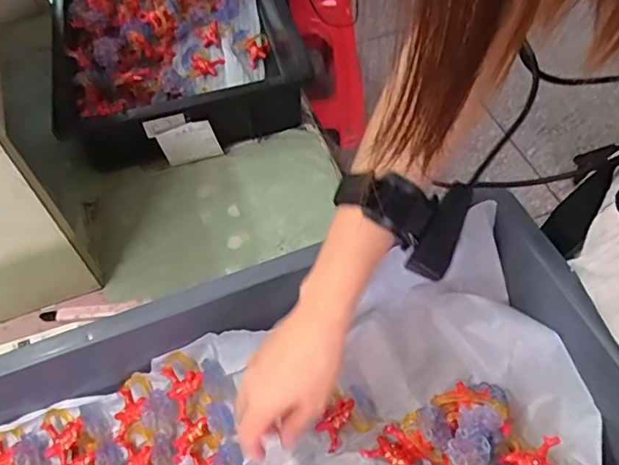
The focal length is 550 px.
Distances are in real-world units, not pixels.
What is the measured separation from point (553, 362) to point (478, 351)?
0.062 meters

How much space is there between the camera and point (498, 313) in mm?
498

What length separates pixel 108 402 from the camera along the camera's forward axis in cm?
49.6

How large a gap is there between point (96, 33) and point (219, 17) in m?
0.197

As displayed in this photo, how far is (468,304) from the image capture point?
0.521 metres

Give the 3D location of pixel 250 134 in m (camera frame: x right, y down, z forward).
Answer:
(-0.079, -0.128, 0.753)

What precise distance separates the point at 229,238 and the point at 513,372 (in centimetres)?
34.8

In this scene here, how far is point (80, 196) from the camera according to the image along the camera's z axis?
700 millimetres

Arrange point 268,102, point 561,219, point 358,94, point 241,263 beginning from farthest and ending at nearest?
point 358,94 → point 268,102 → point 241,263 → point 561,219

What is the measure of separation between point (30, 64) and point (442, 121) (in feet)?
2.569

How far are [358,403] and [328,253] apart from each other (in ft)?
0.532

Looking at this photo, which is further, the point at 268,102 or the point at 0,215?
the point at 268,102

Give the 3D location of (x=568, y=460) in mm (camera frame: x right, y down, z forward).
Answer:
(218, 192, 449)

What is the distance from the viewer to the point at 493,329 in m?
0.488

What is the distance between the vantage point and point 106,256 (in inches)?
25.77

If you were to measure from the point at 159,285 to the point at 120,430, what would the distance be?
0.607 feet

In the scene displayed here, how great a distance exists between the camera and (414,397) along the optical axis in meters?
0.480

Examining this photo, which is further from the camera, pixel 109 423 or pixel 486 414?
pixel 109 423

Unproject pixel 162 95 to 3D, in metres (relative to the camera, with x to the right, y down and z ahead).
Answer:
(-0.199, -0.181, 0.765)

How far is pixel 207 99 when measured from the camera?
665mm

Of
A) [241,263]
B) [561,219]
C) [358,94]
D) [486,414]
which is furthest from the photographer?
[358,94]

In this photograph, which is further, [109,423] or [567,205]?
[109,423]

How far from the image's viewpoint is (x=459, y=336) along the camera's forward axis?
499 millimetres
